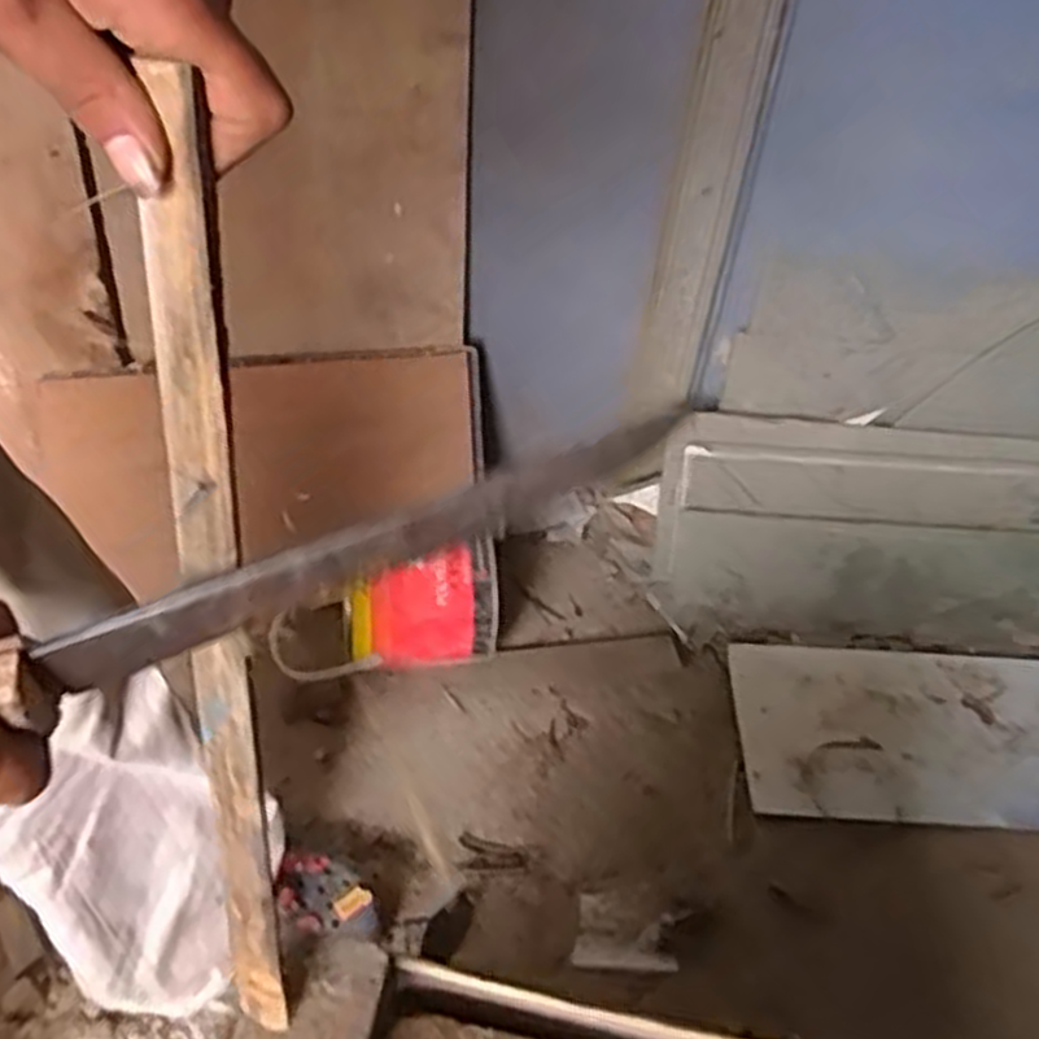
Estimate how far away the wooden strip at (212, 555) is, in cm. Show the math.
Opposite edges: (162, 63), (249, 1016)
Actual size: about 34.5 cm
Size in the image = sqrt((249 - 162)^2 + (1016 - 63)^2) = 957 px
Focal length: about 990 px
Depth = focal length * actual size / size in the image = 990 * 34.5 / 957 = 35.7 cm
